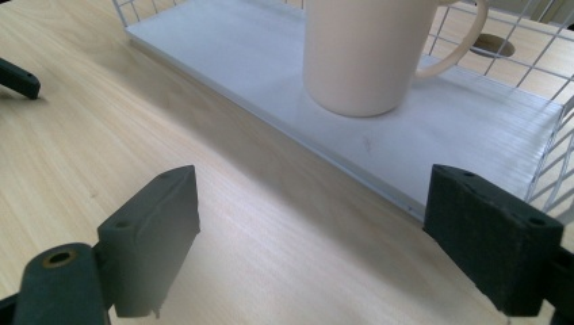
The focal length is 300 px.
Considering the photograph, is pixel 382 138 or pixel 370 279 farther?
pixel 382 138

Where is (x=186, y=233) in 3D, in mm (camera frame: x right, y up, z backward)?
(-31, -22, -89)

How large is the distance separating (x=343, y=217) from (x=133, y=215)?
14.2 cm

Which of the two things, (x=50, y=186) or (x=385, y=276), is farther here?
(x=50, y=186)

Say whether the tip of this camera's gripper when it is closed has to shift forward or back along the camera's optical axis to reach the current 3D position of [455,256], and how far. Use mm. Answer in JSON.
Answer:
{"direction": "back", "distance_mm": 26}

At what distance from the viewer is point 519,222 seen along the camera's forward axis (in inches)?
2.58

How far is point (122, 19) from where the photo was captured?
12.60 inches

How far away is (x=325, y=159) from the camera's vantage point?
21.5cm

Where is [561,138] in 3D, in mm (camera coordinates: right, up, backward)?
(187, 16, -199)

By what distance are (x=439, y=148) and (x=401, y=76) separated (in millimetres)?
56

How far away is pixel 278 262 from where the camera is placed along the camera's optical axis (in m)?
0.171

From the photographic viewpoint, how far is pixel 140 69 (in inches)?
11.81

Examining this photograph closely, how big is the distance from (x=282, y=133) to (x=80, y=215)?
15.2cm

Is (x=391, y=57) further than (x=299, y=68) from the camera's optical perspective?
No

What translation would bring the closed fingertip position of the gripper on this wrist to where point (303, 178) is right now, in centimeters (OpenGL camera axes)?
(0.3, -0.5, -9.6)

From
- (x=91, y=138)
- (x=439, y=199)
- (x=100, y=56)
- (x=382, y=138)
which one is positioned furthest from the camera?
(x=100, y=56)

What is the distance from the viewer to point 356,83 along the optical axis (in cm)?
19.4

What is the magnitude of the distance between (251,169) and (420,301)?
0.132 meters

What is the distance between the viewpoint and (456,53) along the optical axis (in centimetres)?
20.0

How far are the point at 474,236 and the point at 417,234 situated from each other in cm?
10.7

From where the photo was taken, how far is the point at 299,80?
253mm

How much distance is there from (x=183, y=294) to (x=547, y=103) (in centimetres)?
29.6

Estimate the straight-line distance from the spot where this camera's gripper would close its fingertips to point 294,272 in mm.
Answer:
79

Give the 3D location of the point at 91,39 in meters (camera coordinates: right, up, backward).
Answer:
(-0.227, 0.142, -0.340)

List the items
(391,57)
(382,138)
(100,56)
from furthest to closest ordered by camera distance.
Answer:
(100,56) > (382,138) > (391,57)

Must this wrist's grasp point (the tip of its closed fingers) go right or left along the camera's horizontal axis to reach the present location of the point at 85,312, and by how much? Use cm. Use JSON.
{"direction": "left", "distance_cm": 4.1}

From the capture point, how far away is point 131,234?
0.207 ft
